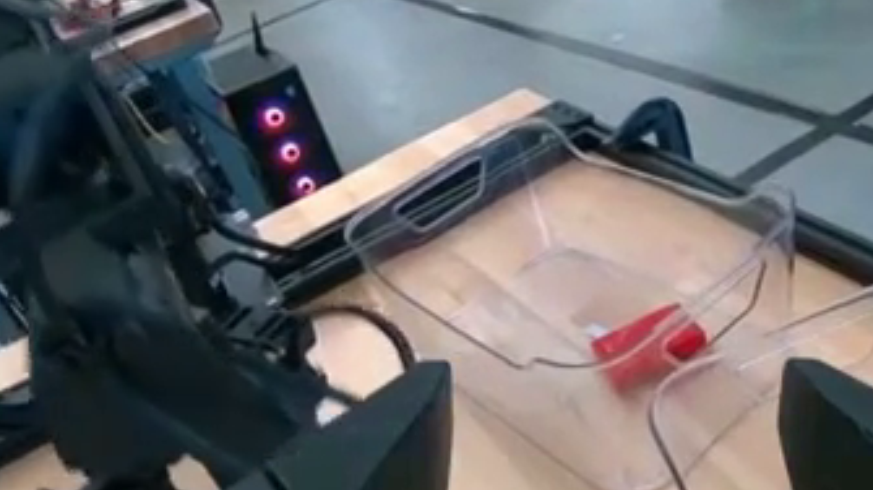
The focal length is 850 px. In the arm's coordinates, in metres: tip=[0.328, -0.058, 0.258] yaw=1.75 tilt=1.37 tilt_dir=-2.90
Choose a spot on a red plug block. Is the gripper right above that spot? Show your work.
Red plug block: at (650, 350)
Going straight down, the gripper lands: below the image
Offset right in the image ≈ -0.021 m
Offset up in the image ≈ 0.323 m
Image right, in the arm's axes = (cos(yaw), sin(yaw)) = (cos(1.75), sin(1.75)) = (-0.178, 0.984)
Image up, in the arm's axes = (-sin(yaw), cos(yaw)) = (-0.984, -0.178)
Move = offset right × image right + offset up × image up = -0.021 × (-0.178, 0.984) + 0.323 × (-0.984, -0.178) = (-0.314, -0.078) m
New position = tip + move = (0.328, -0.058) + (-0.314, -0.078) = (0.014, -0.136) m
Distance to move = √((-0.314)² + (-0.078)²) = 0.324 m
Lined up (within 0.02 m)? 0.324 ≥ 0.02, so no
